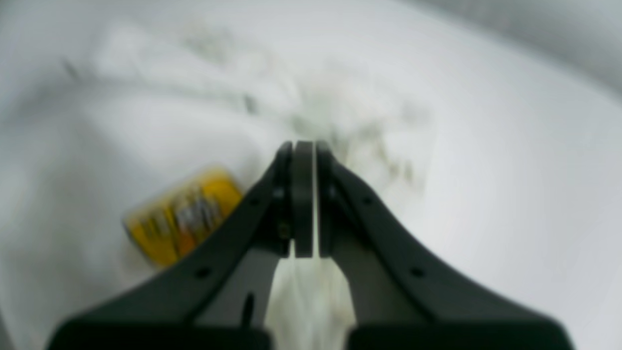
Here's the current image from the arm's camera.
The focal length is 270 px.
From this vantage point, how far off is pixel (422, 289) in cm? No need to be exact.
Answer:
5 centimeters
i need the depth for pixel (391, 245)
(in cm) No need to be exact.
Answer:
7 centimeters
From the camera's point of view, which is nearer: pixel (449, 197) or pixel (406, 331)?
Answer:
Pixel (406, 331)
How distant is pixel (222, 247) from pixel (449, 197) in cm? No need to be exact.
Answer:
24 centimeters
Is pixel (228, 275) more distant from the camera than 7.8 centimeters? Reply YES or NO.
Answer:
NO
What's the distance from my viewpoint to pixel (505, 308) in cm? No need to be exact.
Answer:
5 centimeters
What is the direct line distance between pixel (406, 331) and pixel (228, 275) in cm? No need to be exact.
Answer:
4 centimeters
